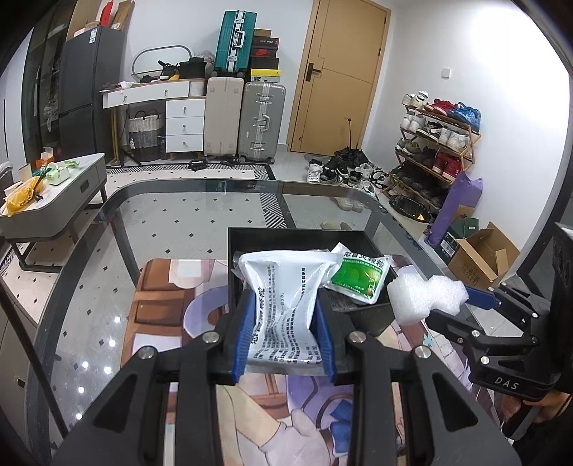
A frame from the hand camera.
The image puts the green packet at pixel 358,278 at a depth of 218 millimeters.
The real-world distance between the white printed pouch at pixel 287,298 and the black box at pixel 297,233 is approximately 147 millimeters.
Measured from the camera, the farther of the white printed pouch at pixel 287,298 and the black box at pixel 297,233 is the black box.
